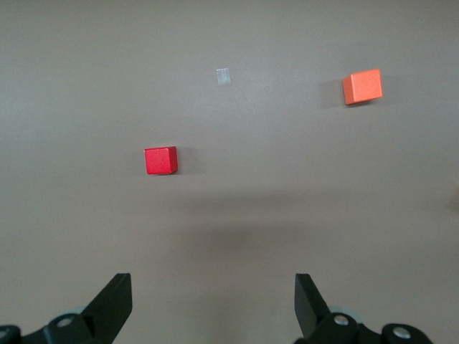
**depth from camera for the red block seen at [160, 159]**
The red block seen at [160, 159] sits 53.0 cm from the camera.

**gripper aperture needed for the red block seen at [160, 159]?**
Width-wise, the red block seen at [160, 159] comes in at 5.9 cm.

